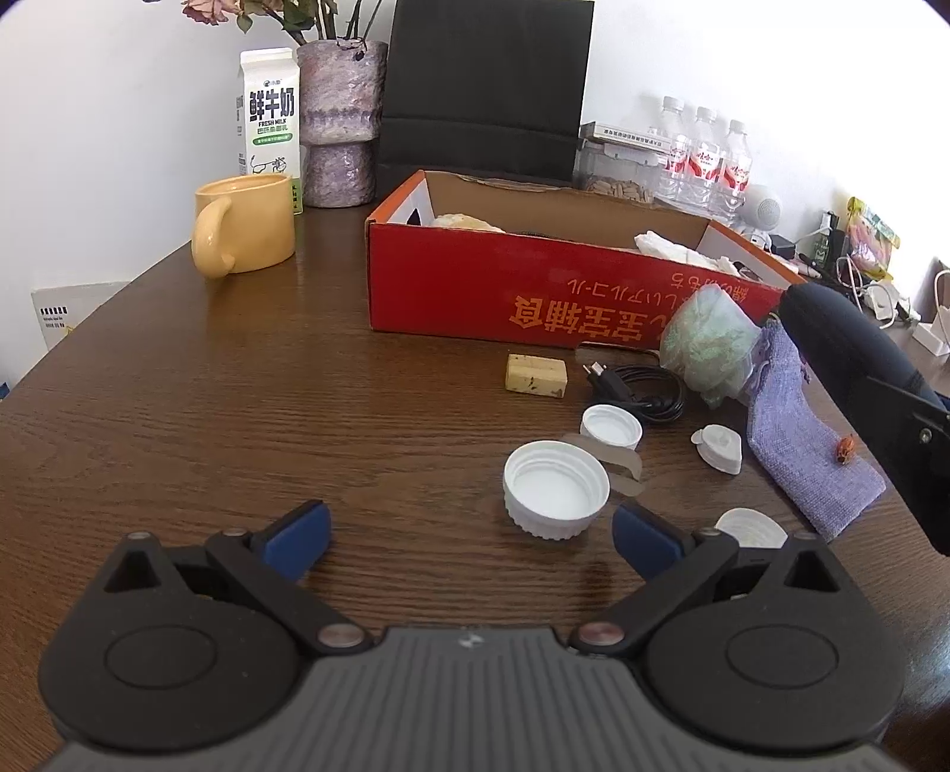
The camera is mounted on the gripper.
What's the physical length of the yellow soap bar? Report lengths in cm. Return JSON.
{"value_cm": 3.1}
How far from the yellow mug at (242, 231) is the small white lid at (608, 424)? Report lengths in cm. Return JSON.
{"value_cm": 32.2}
What's the camera depth reading for the red cardboard box? Report lengths in cm. Return JSON.
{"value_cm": 24.2}
